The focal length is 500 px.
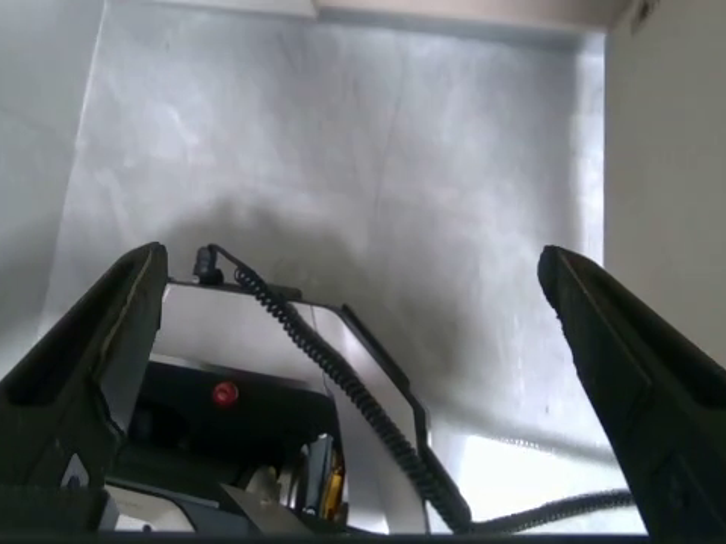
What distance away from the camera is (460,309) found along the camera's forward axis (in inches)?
30.34

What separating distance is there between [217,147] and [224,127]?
0.119 ft

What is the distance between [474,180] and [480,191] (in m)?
0.02

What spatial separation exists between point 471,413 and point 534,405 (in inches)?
3.59

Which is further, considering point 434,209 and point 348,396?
point 434,209

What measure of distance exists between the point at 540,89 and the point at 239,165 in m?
0.49

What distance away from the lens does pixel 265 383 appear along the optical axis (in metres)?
0.55

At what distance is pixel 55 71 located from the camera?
78.1 cm

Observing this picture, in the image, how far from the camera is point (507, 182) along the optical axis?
2.538 feet

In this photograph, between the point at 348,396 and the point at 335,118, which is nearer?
the point at 348,396

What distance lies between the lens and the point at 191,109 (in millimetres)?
847

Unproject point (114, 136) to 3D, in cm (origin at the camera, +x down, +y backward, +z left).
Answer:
(-24.9, -86.7, 45.8)

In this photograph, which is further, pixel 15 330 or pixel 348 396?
pixel 15 330

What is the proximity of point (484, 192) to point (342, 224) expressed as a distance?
22.6cm

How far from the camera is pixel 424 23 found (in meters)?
0.73

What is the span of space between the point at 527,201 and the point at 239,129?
1.588 feet

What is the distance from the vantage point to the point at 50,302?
2.883 ft

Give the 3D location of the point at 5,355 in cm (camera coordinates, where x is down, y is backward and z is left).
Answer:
(14.8, -81.0, 62.8)

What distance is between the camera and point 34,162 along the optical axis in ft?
2.58

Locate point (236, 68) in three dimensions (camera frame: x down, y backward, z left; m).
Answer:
(-0.353, -0.837, 0.220)

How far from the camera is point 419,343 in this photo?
77.7cm
